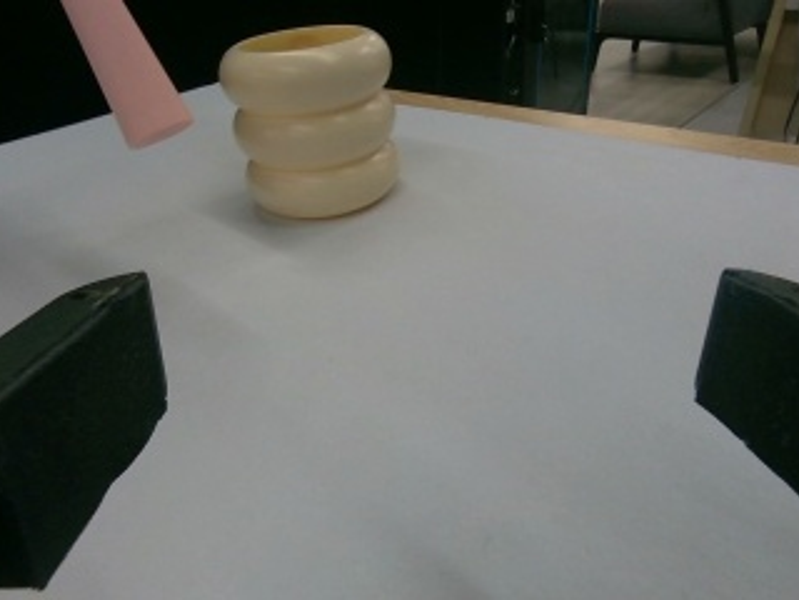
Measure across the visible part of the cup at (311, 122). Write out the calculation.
Actual size ≈ 9.7 cm
Edges: (233, 128), (393, 117)
Size in the image = √((393 − 233)² + (128 − 117)²) = 160 px
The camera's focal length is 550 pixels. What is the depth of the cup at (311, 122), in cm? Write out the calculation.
Depth = focal length × actual size / size in the image = 550 × 9.7 / 160 = 33.3 cm
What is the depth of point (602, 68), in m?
3.361
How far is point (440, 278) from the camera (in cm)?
27.8
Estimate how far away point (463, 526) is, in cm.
16.3
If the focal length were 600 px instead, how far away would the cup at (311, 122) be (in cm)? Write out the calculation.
Depth = focal length × actual size / size in the image = 600 × 9.7 / 160 = 36.4 cm
